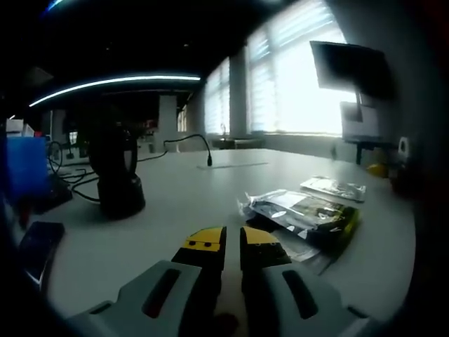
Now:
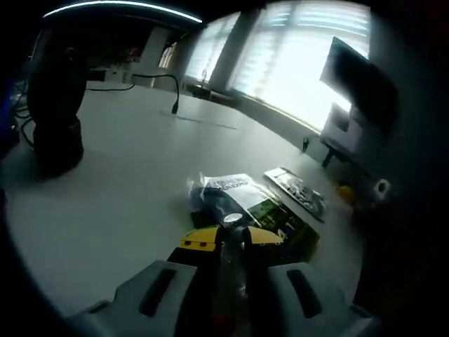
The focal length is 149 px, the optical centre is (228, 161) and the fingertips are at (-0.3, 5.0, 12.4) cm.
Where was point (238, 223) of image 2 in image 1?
[283, 217]
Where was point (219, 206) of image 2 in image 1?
[266, 210]
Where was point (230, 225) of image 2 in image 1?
[278, 218]
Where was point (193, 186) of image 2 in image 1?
[242, 206]
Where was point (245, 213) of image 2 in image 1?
[288, 210]
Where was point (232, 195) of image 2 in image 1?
[275, 202]
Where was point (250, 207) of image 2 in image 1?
[291, 206]
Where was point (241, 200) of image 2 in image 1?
[283, 203]
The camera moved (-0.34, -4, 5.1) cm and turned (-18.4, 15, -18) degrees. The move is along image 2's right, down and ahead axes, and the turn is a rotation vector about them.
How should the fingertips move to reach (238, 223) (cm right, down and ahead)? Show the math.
Same point in image 1: (283, 217)
Lens distortion: small
With the camera's turn undone = (283, 217) rotated by (18.4, -15, 18) degrees = (229, 173)
Disparity in y = 173 - 223 = -50 px
Pixels from centre = 173 - 161 = 12 px
Depth = (focal length × move down - pixels from centre × move ahead) / disparity = (149 × (-4) - 12 × 5.1) / (-50) = (-596 - 61.2) / (-50) = -657.2 / (-50) = 13.1 cm
Right of the camera ≈ 0.9 cm
Down from the camera ≈ 5.8 cm
From the fingertips = (right, down, depth) - fingertips = (0.9, 5.8, 13.1) - (-0.3, 5.0, 12.4) = (1.2, 0.8, 0.7) cm
If I closed now, would that point be between the fingertips? maybe
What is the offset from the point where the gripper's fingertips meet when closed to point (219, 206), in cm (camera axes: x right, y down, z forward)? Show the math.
Same point in image 1: (266, 210)
Lens distortion: small
With the camera's turn undone = (266, 210) rotated by (18.4, -15, 18) degrees = (217, 163)
Disparity in y = 163 - 206 = -43 px
Pixels from centre = 163 - 161 = 2 px
Depth = (focal length × move down - pixels from centre × move ahead) / disparity = (149 × (-4) - 2 × 5.1) / (-43) = (-596 - 10.2) / (-43) = -606.2 / (-43) = 14.1 cm
Right of the camera = (x - centre x) × depth / focal length = (219 - 228) × 14.1 / 149 = -0.9 cm
Down from the camera = (y - centre y) × depth / focal length = (206 - 161) × 14.1 / 149 = 4.3 cm
From the fingertips = (right, down, depth) - fingertips = (-0.9, 4.3, 14.1) - (-0.3, 5.0, 12.4) = (-0.6, -0.7, 1.7) cm
If I closed now, would that point be between the fingertips? no
